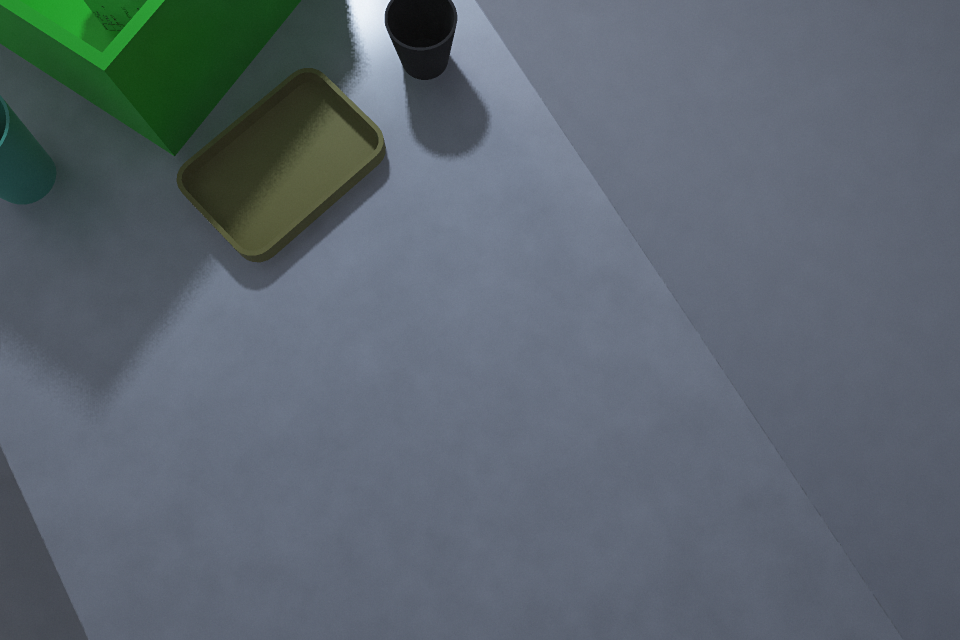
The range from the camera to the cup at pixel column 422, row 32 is 0.88 meters.
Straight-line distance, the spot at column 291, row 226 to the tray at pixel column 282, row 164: 0.08 meters.
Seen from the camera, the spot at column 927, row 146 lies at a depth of 1.90 meters.
